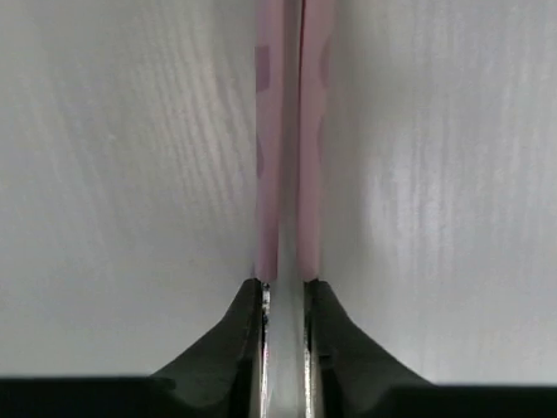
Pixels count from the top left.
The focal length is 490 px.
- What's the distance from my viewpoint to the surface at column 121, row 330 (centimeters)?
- 16.1 centimeters
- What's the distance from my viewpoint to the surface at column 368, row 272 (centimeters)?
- 14.6 centimeters
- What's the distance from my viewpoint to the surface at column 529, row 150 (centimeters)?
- 12.8 centimeters
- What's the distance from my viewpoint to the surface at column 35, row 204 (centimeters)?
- 14.5 centimeters
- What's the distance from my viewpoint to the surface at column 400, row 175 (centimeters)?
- 13.3 centimeters
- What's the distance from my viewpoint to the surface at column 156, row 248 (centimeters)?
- 14.8 centimeters
